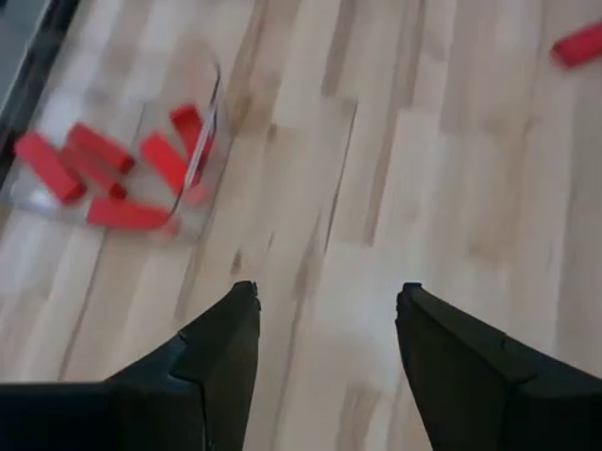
how far between the surface at (75,218) and the surface at (42,48)
Use centimetres. No need to be exact. Tell me briefly.
Answer: Roughly 21 centimetres in a straight line.
Tell me the distance from the viewpoint to the surface at (75,218). Use centimetres. No need to be exact. Tell me briefly.
Answer: 42 centimetres from the camera.
So how far is the surface at (201,243) from the surface at (475,58) (centimetres)? No need to be exact. Tell me briefly.
Answer: That's roughly 36 centimetres.
Does the surface at (42,48) lie beyond 70 centimetres of the camera? True or false?
Answer: False
Could you estimate how far the surface at (517,291) is from the camera (centimetres)? No need to be exact. Tell me briefly.
Answer: Roughly 38 centimetres from the viewpoint.
How far into the scene is the surface at (475,58), counting from the camera (centimetres)? No need to be exact. Tell me briefly.
Answer: 45 centimetres.
Not the pixel distance, the real one: how far is the surface at (546,153) from the surface at (54,321) (centimetres)? No need to be exact. Tell me briefly.
Answer: That's roughly 52 centimetres.
how far away is the surface at (546,153) from the camera in this shot
Use centimetres. No need to be exact. Tell me briefly.
Answer: Depth: 42 centimetres.
